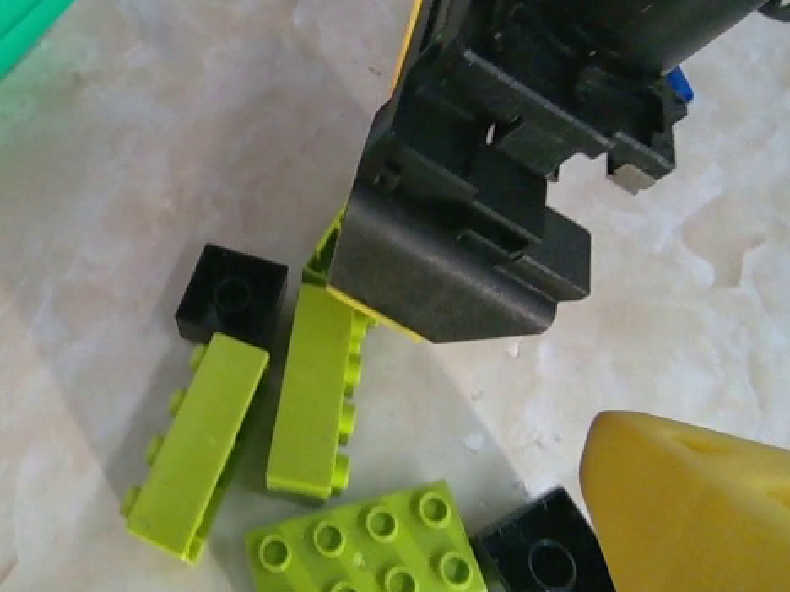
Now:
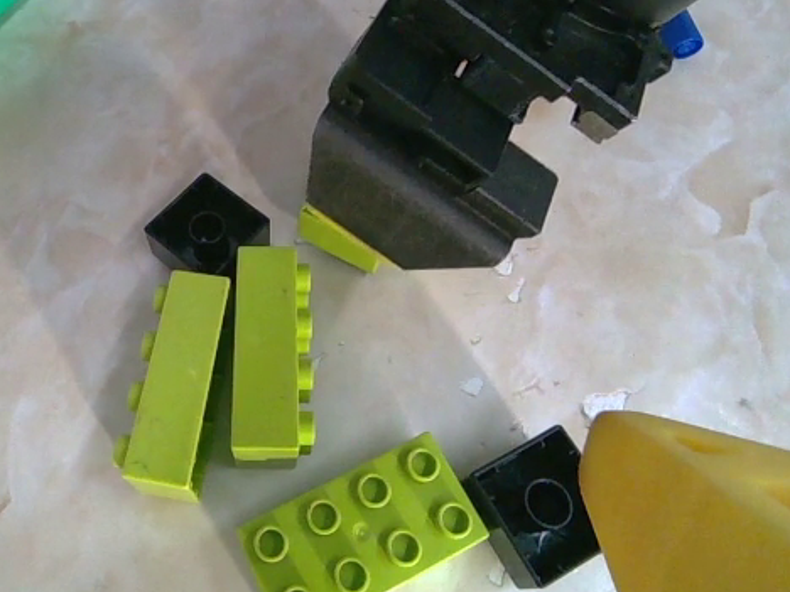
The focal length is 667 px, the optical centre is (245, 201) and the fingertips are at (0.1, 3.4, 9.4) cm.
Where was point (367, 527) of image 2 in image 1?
[369, 558]
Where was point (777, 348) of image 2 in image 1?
[773, 402]
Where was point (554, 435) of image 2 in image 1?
[556, 499]
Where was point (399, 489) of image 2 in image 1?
[406, 529]
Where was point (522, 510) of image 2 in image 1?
[525, 569]
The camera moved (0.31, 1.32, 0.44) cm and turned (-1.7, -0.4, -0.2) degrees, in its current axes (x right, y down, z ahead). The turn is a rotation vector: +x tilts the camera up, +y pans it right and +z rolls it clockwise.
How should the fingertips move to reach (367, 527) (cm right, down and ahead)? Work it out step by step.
In image 1: (369, 558)
Lens distortion: small
With the camera's turn undone = (369, 558) rotated by (1.7, 0.4, 0.2) degrees = (371, 534)
Shift in y = 534 - 527 = 7 px, too small to triangulate
Estimated depth ~ 18.4 cm
Right of the camera = (x - centre x) * depth / focal length = (367 - 245) * 18.4 / 667 = 3.4 cm
Down from the camera = (y - centre y) * depth / focal length = (527 - 201) * 18.4 / 667 = 9.0 cm
From the fingertips = (right, down, depth) - fingertips = (3.4, 9.0, 18.4) - (0.1, 3.4, 9.4) = (3.3, 5.6, 9.0) cm
Between the fingers? no
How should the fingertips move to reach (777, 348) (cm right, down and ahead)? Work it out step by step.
In image 1: (773, 402)
Lens distortion: small
With the camera's turn undone = (773, 402) rotated by (1.7, 0.4, 0.2) degrees = (775, 383)
Shift in y = 383 - 348 = 35 px
Pixels from centre = 383 - 201 = 182 px
Depth = (focal length * move down - pixels from centre * move ahead) / shift = (667 * 1.32 - 182 * 0.44) / 35 = (880.44 - 80.08) / 35 = 800.36 / 35 = 22.9 cm
Right of the camera ~ 18.6 cm
Down from the camera ~ 5.1 cm
From the fingertips = (right, down, depth) - fingertips = (18.6, 5.1, 22.9) - (0.1, 3.4, 9.4) = (18.5, 1.7, 13.5) cm
Between the fingers? no
